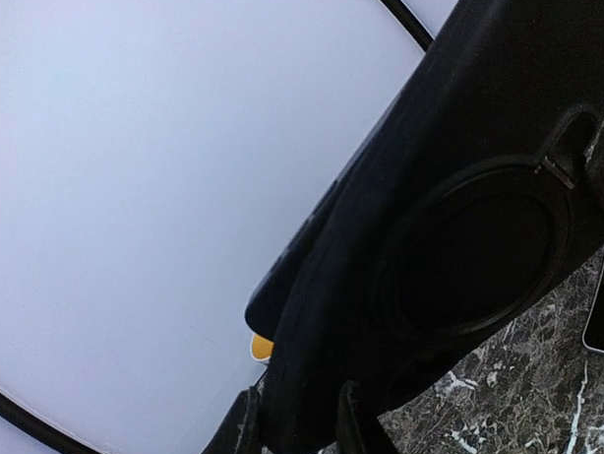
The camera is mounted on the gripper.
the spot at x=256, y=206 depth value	0.593 m
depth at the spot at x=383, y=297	0.074 m
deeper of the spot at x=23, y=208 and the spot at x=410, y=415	The spot at x=23, y=208
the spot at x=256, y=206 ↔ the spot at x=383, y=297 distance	0.530 m
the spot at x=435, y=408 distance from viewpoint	0.305 m
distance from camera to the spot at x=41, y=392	0.432 m
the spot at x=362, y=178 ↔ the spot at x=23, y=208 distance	0.587 m
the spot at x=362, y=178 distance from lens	0.068 m
